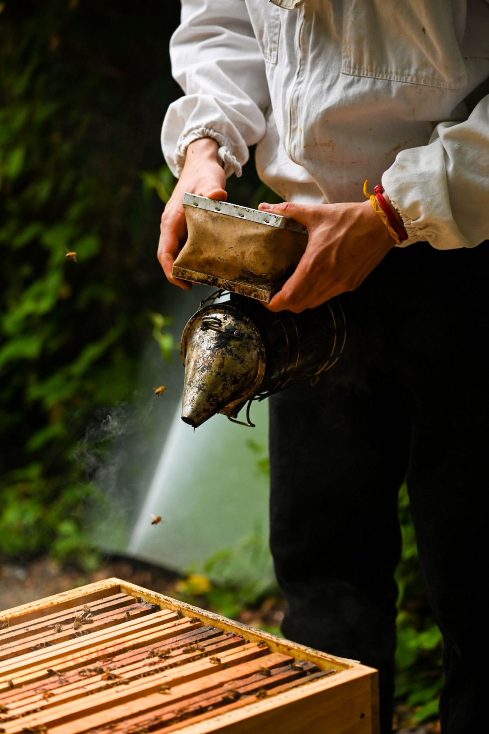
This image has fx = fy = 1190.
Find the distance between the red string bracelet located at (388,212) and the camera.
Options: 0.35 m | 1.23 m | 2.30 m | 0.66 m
1.23 m
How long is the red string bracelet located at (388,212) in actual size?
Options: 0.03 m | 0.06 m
0.06 m
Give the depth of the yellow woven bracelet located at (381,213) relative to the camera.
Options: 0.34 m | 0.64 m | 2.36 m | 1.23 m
1.23 m
